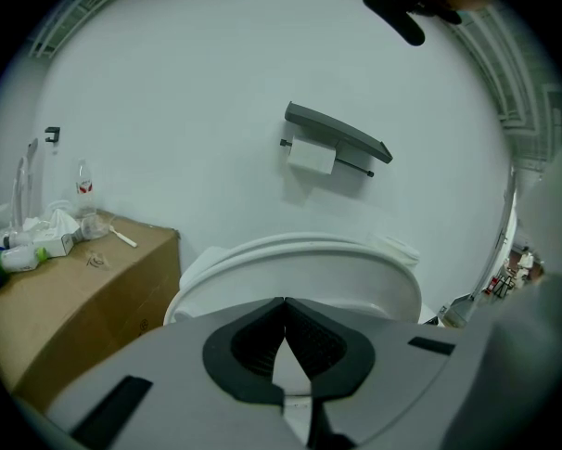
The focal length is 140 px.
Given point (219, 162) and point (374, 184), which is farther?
point (374, 184)

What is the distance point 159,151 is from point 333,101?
0.526 m

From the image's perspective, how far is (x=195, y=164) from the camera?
13.54 inches

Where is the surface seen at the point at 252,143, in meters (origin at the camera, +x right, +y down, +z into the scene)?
(-0.075, -0.216, 0.338)

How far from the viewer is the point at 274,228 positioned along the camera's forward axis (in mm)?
414

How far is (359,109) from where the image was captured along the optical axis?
1.016 feet

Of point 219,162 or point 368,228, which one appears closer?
point 219,162

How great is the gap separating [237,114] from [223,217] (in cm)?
29.1

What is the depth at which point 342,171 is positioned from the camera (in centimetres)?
37.6

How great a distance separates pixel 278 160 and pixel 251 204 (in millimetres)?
143

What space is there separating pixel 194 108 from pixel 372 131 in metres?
0.519

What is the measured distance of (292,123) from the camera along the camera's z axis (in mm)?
330

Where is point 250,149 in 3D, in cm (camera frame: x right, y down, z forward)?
(-8.0, -20.0, 34.3)

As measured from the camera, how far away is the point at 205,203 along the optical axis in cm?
38.0

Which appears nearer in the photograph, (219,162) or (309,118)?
(309,118)

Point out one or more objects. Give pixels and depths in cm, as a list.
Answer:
- wall holder [338, 128]: 26.8 cm

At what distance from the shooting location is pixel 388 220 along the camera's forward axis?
424mm

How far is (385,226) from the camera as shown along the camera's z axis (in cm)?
43.1
